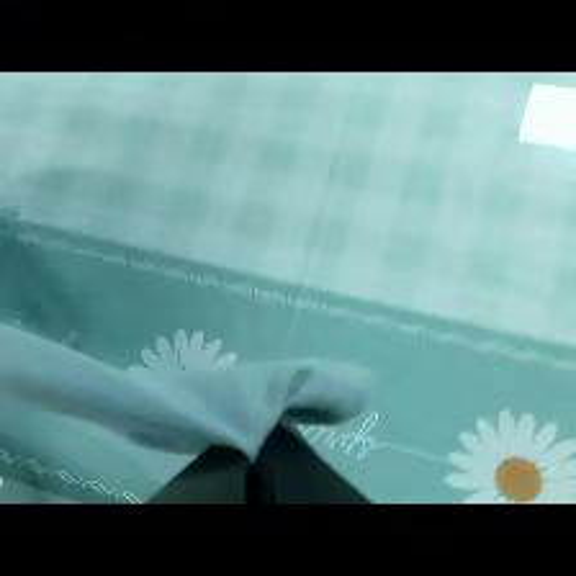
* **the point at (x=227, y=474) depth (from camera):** 14.7cm.
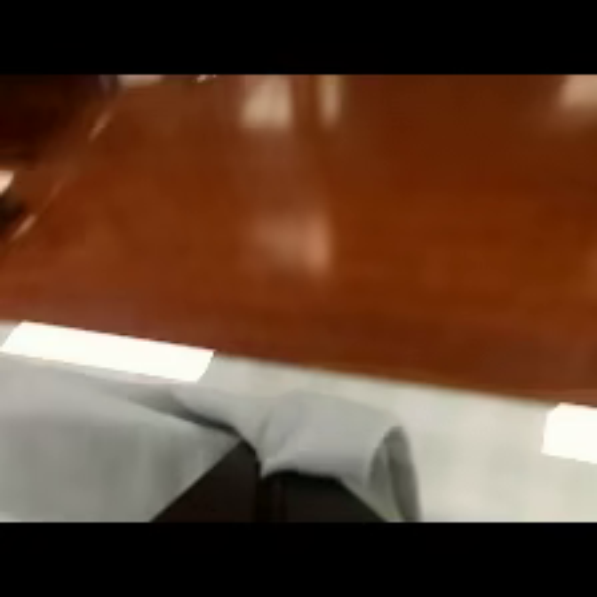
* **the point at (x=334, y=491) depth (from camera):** 14.7cm.
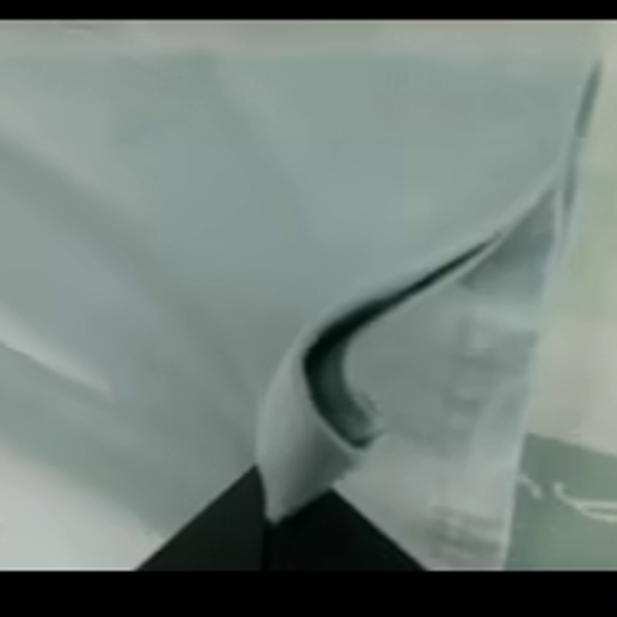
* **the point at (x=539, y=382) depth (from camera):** 21.9cm.
